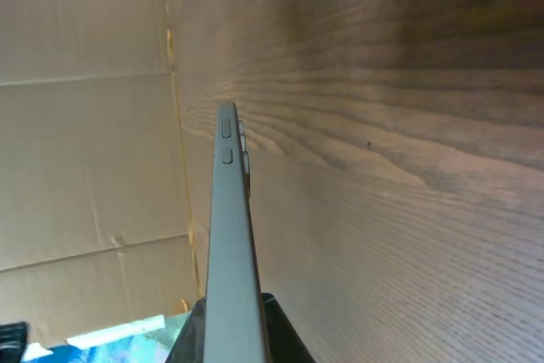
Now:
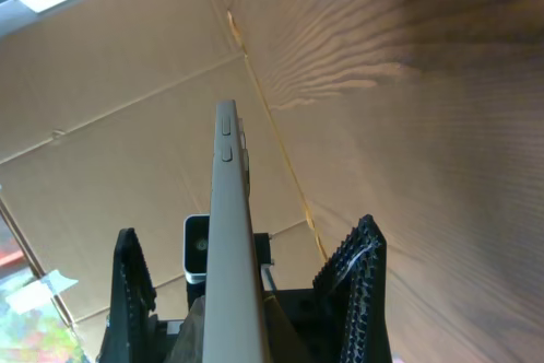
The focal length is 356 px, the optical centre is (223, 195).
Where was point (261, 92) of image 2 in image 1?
[178, 110]
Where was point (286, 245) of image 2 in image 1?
[164, 253]
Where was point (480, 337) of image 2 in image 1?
hidden
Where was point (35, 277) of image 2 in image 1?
out of view
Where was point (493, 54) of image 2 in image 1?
[317, 161]
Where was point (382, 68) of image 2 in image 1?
[263, 139]
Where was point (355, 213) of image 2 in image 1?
hidden
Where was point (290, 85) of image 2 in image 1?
[201, 117]
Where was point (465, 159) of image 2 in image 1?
[295, 221]
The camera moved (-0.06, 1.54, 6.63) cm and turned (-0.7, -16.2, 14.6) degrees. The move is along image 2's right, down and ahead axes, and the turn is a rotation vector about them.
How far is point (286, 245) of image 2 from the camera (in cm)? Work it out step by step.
Match in image 1: (164, 253)
Lens distortion: small
With the camera's turn undone = (164, 253) rotated by (0.7, 16.2, -14.6) degrees = (280, 249)
Parallax in x = 280 − 286 = -6 px, too small to triangulate
Depth ≈ 79.7 cm
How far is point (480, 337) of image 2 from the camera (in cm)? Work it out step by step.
Match in image 1: hidden, so can't triangulate
Depth ≈ 30.8 cm
